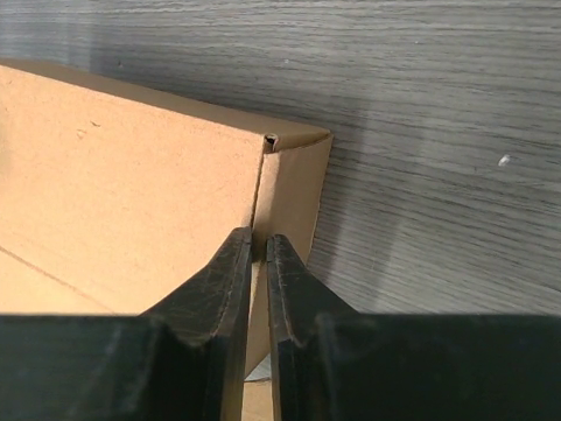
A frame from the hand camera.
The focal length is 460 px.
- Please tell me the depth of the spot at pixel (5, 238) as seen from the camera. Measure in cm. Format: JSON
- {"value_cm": 22.0}
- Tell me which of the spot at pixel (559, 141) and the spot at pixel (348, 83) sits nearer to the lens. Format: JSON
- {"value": "spot at pixel (559, 141)"}
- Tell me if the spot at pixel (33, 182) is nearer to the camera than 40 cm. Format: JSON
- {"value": true}
